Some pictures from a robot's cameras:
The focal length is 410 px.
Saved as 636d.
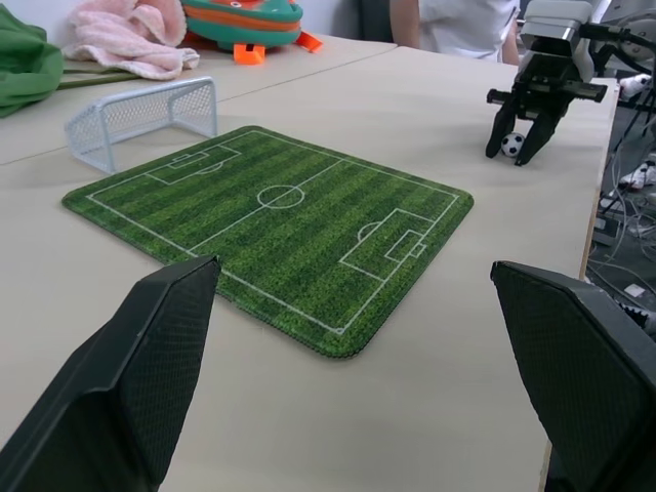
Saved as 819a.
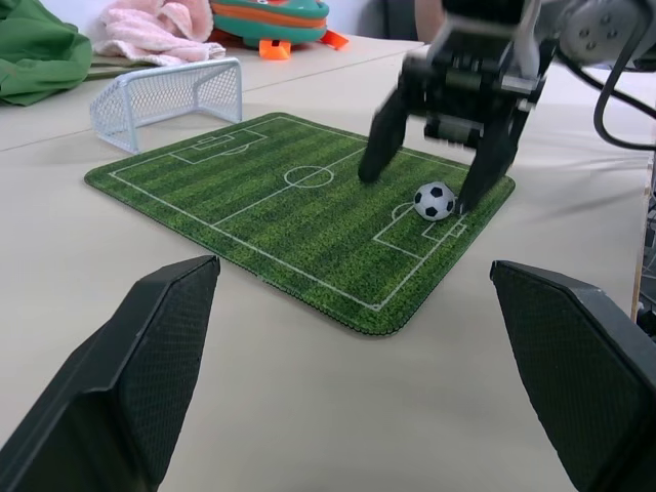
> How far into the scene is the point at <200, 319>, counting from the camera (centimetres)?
8.8
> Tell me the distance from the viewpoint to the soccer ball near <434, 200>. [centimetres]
23.9
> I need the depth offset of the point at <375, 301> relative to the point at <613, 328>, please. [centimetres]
11.7
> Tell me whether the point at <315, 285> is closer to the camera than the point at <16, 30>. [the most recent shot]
Yes
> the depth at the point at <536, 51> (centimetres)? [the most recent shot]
21.7
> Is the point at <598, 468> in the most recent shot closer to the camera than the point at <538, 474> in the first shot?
Yes
